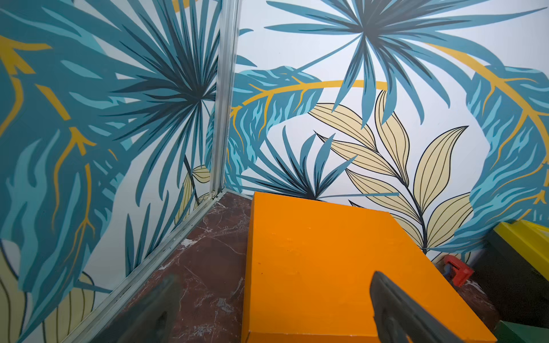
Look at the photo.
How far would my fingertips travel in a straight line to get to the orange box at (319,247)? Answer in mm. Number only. 255
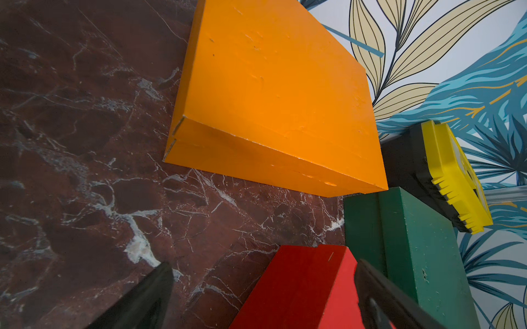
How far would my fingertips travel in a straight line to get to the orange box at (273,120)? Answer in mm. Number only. 133
